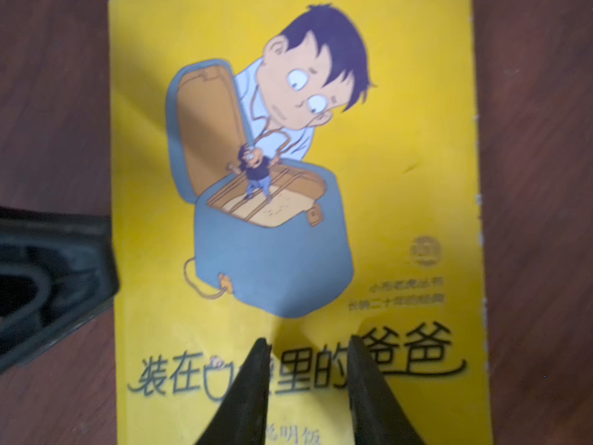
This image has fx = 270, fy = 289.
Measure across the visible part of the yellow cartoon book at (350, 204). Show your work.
Actual span: about 15.5 cm
Edges: (113, 210), (479, 202)
Apparent span = sqrt((479 - 113)^2 + (210 - 202)^2) = 366 px
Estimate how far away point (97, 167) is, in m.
0.14
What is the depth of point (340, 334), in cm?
9.8
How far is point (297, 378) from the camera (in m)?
0.10
